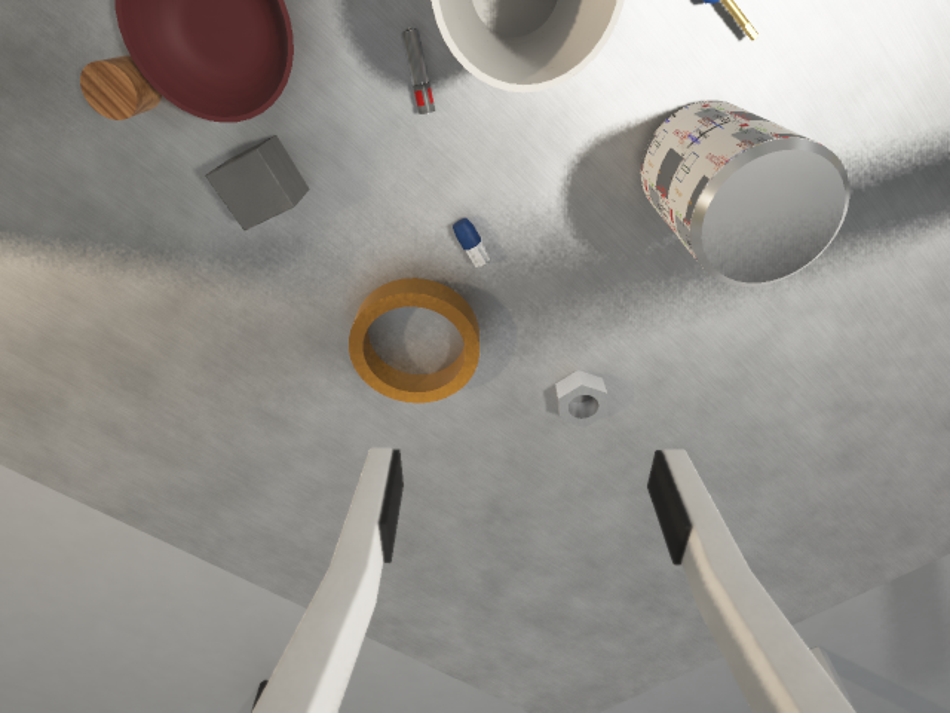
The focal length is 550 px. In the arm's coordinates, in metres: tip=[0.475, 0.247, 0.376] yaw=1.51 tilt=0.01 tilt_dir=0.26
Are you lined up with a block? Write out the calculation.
Block: at (259, 183)
Where the gripper would land: (495, 152)
Gap right in the picture ≈ -0.142 m
Gap up in the picture ≈ -0.008 m
Picture right, in the arm's axes = (cos(yaw), sin(yaw)) = (cos(1.51), sin(1.51)) = (0.061, 0.998)
Picture up, in the arm's axes = (-sin(yaw), cos(yaw)) = (-0.998, 0.061)
Move = gap right × picture right + gap up × picture up = -0.142 × (0.061, 0.998) + (-0.008) × (-0.998, 0.061) = (-0.001, -0.142) m
New position = tip + move = (0.475, 0.247) + (-0.001, -0.142) = (0.474, 0.105) m
Length of the move = √((-0.001)² + (-0.142)²) = 0.142 m
Lined up (within 0.02 m)? 0.142 ≥ 0.02, so no
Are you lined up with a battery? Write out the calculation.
Battery: at (417, 70)
Where the gripper would land: (495, 152)
Gap right in the picture ≈ -0.046 m
Gap up in the picture ≈ 0.048 m
Picture right, in the arm's axes = (cos(yaw), sin(yaw)) = (cos(1.51), sin(1.51)) = (0.061, 0.998)
Picture up, in the arm's axes = (-sin(yaw), cos(yaw)) = (-0.998, 0.061)
Move = gap right × picture right + gap up × picture up = -0.046 × (0.061, 0.998) + 0.048 × (-0.998, 0.061) = (-0.051, -0.043) m
New position = tip + move = (0.475, 0.247) + (-0.051, -0.043) = (0.424, 0.204) m
Length of the move = √((-0.051)² + (-0.043)²) = 0.067 m
Lined up (within 0.02 m)? 0.067 ≥ 0.02, so no
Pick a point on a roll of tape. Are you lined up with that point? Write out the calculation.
Roll of tape: at (405, 381)
Where the gripper would land: (495, 152)
Gap right in the picture ≈ -0.069 m
Gap up in the picture ≈ -0.172 m
Picture right, in the arm's axes = (cos(yaw), sin(yaw)) = (cos(1.51), sin(1.51)) = (0.061, 0.998)
Picture up, in the arm's axes = (-sin(yaw), cos(yaw)) = (-0.998, 0.061)
Move = gap right × picture right + gap up × picture up = -0.069 × (0.061, 0.998) + (-0.172) × (-0.998, 0.061) = (0.167, -0.079) m
New position = tip + move = (0.475, 0.247) + (0.167, -0.079) = (0.642, 0.168) m
Length of the move = √(0.167² + (-0.079)²) = 0.185 m
Lined up (within 0.02 m)? 0.185 ≥ 0.02, so no
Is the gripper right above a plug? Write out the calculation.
Plug: at (471, 242)
Where the gripper would land: (495, 152)
Gap right in the picture ≈ -0.016 m
Gap up in the picture ≈ -0.055 m
Picture right, in the arm's axes = (cos(yaw), sin(yaw)) = (cos(1.51), sin(1.51)) = (0.061, 0.998)
Picture up, in the arm's axes = (-sin(yaw), cos(yaw)) = (-0.998, 0.061)
Move = gap right × picture right + gap up × picture up = -0.016 × (0.061, 0.998) + (-0.055) × (-0.998, 0.061) = (0.054, -0.019) m
New position = tip + move = (0.475, 0.247) + (0.054, -0.019) = (0.529, 0.228) m
Length of the move = √(0.054² + (-0.019)²) = 0.057 m
Lined up (within 0.02 m)? 0.057 ≥ 0.02, so no
